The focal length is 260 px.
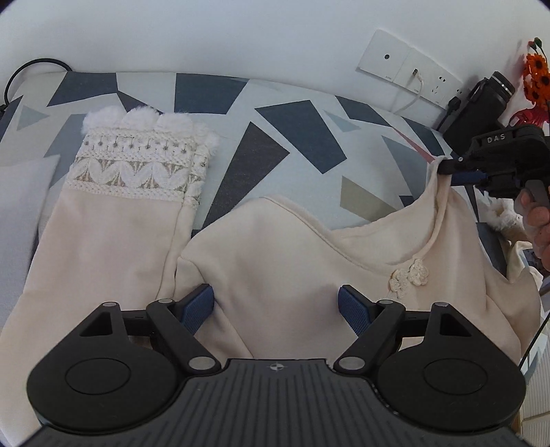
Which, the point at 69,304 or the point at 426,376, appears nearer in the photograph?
the point at 426,376

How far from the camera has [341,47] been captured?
0.324m

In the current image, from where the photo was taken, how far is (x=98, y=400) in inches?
1.46

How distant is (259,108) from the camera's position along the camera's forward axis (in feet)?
0.975

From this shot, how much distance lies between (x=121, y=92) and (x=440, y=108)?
627 mm

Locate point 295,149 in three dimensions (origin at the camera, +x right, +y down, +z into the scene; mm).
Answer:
(22, -86, 270)

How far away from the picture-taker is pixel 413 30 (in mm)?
295

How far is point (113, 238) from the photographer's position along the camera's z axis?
153 millimetres

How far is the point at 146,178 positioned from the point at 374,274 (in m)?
0.190

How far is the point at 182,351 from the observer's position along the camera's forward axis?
6.4 cm

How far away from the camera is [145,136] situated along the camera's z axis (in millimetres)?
181

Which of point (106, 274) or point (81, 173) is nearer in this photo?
point (106, 274)

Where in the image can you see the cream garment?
(292, 248)

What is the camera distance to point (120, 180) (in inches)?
6.71

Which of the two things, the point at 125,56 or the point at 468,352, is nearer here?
the point at 468,352

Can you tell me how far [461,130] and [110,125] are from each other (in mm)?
653

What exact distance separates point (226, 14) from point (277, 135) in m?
0.197

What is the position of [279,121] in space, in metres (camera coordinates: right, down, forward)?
(0.005, -0.129, 0.292)
